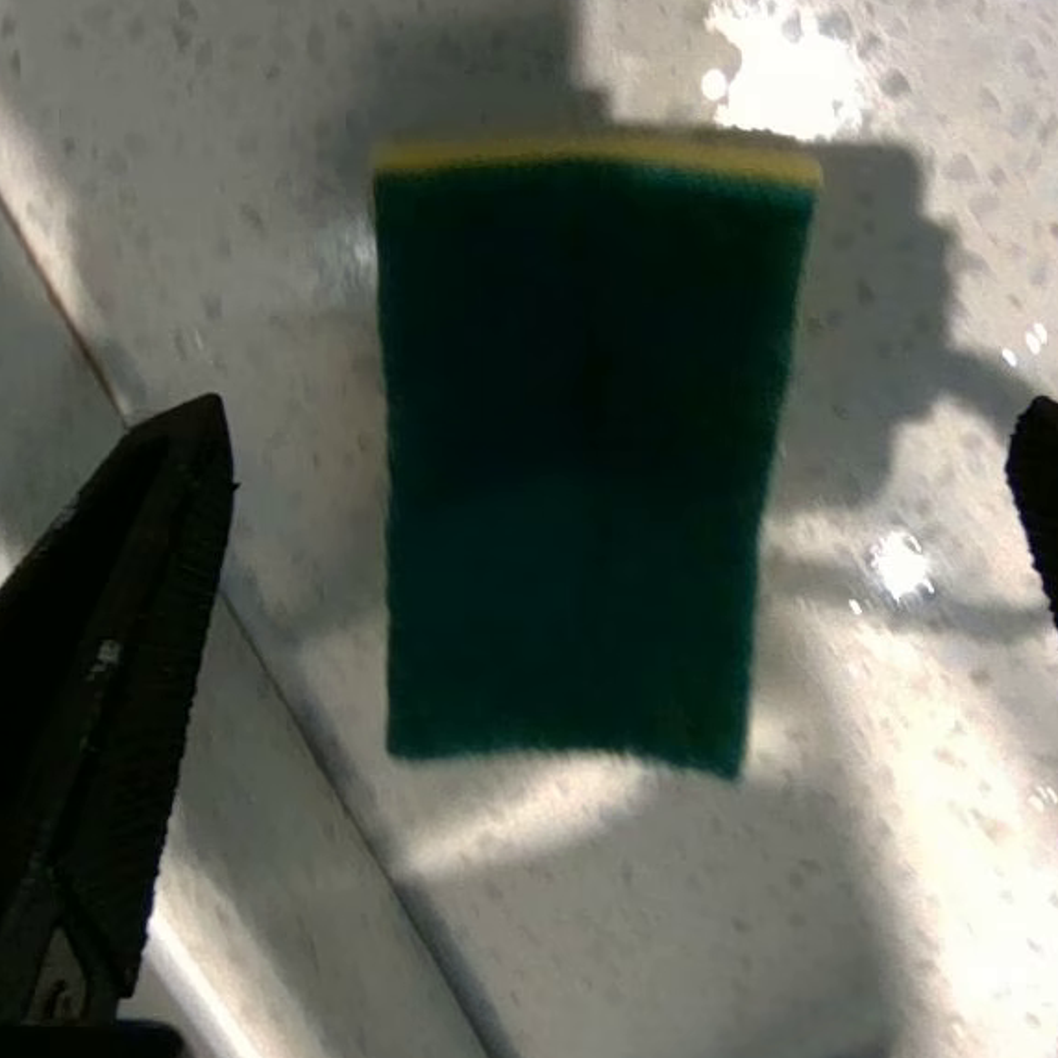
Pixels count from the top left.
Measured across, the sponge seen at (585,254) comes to 5.6 centimeters.
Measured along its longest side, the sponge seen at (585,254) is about 9.5 centimeters.
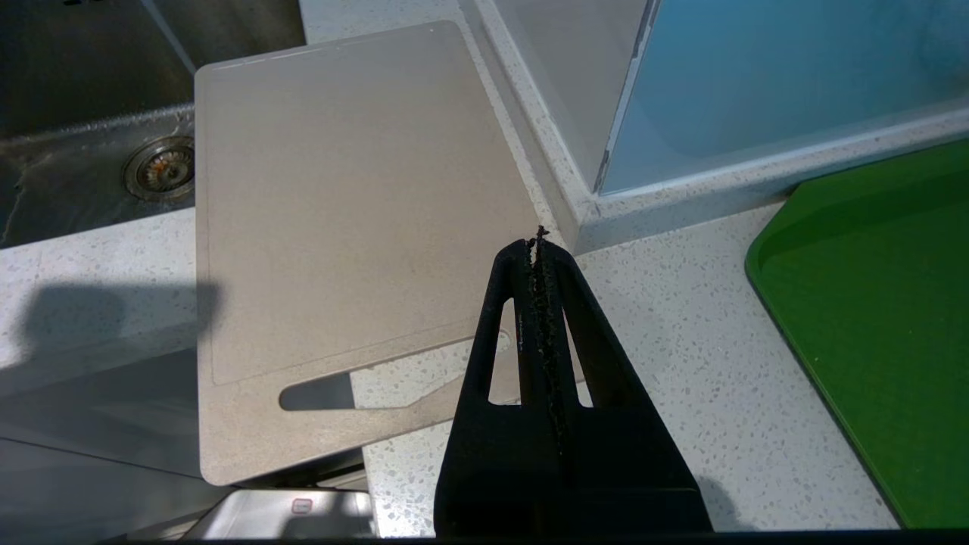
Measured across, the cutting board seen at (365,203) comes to 24.7 centimeters.
